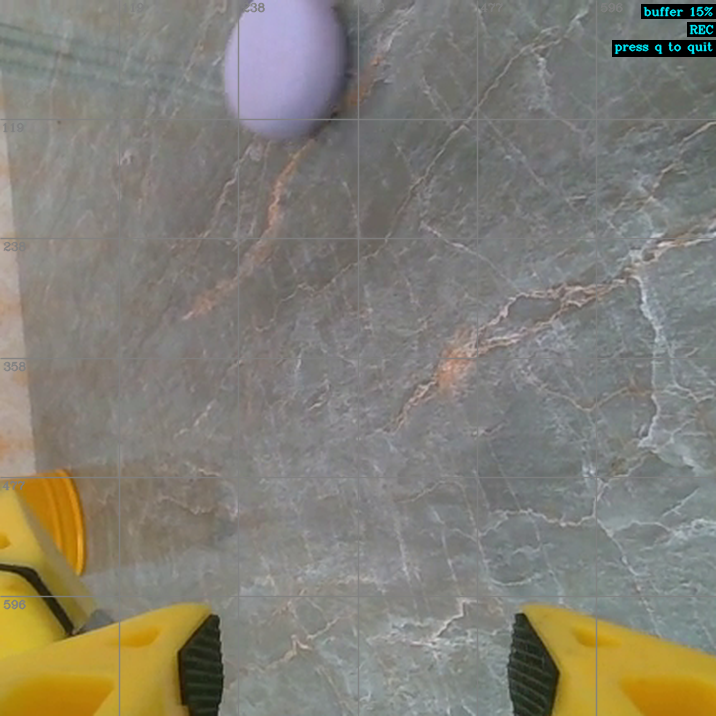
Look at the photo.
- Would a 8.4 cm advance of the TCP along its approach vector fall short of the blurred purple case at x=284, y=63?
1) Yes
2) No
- 1
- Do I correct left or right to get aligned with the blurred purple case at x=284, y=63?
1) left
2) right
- 1
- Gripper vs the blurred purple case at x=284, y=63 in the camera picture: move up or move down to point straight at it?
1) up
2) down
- 1
